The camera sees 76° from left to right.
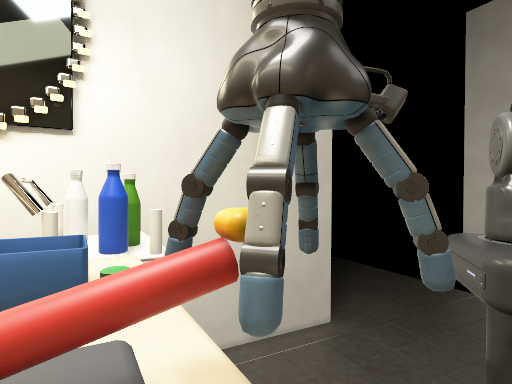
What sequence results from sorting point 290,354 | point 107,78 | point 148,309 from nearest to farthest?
point 148,309 → point 107,78 → point 290,354

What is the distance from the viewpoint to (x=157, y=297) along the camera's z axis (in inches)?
5.89

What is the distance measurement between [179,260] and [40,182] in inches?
62.13

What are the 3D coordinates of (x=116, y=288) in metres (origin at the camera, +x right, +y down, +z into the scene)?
(-0.062, 0.043, 0.144)

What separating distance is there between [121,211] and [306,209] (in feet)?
2.05

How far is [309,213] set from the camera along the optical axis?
28.4cm

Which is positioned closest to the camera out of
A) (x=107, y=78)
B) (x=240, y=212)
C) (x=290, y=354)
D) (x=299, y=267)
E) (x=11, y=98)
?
(x=240, y=212)

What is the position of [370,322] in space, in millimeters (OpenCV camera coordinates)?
(800, 912, 2275)

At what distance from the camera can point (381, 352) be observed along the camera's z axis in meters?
1.86

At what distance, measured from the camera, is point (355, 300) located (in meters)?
2.72

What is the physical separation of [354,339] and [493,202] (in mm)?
1713

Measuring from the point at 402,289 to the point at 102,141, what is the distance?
110.40 inches

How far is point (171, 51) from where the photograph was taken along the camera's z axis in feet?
5.63

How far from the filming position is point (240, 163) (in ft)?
6.30

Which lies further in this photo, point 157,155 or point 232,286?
point 232,286

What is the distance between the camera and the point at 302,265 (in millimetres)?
2153

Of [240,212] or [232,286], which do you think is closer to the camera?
[240,212]

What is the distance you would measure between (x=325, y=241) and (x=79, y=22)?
186.9 cm

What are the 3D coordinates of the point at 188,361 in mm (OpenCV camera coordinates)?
(-52, 131, 251)

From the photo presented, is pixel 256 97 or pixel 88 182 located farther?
pixel 88 182

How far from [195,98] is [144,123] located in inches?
12.36

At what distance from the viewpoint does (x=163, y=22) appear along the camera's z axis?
1.69 meters

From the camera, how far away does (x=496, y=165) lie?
58.5cm
